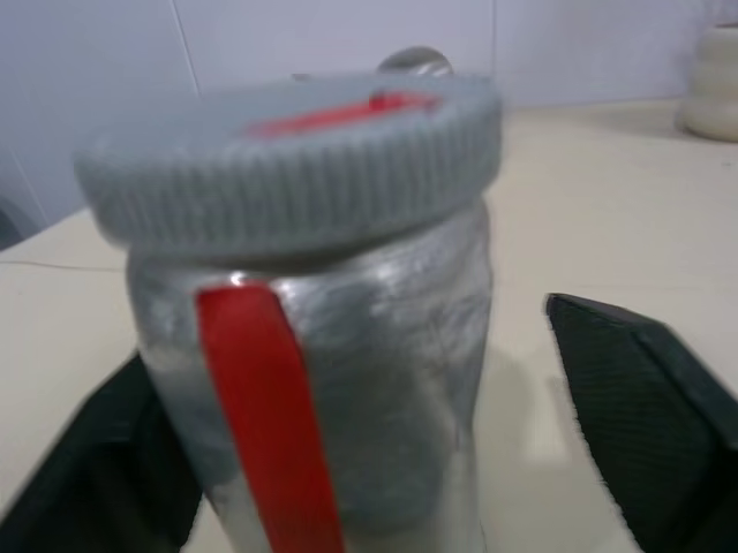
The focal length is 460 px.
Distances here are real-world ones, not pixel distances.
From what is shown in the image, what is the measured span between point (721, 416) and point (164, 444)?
75mm

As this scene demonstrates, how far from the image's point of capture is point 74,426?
6.1 cm

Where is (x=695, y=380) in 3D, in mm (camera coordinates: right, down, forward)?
(45, 14, 62)

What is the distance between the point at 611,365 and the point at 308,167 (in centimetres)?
5.8

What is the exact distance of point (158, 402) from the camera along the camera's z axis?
6.6 cm

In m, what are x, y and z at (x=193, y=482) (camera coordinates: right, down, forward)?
(-0.027, 0.032, 0.070)

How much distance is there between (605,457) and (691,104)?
467 mm

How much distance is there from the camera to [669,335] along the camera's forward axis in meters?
0.070

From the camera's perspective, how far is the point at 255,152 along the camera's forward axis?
2.58 inches

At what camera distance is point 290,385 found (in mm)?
61

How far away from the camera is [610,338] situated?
0.075m

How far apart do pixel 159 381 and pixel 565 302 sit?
7.7 centimetres

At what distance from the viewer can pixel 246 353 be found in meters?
0.059

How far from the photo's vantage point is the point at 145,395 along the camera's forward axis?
65 millimetres

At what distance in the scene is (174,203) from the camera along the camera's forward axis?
2.69 inches

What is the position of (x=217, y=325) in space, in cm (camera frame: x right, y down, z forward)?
(-1.9, 0.6, 5.9)

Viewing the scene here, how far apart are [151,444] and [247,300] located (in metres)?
0.025

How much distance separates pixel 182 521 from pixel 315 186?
0.054 metres
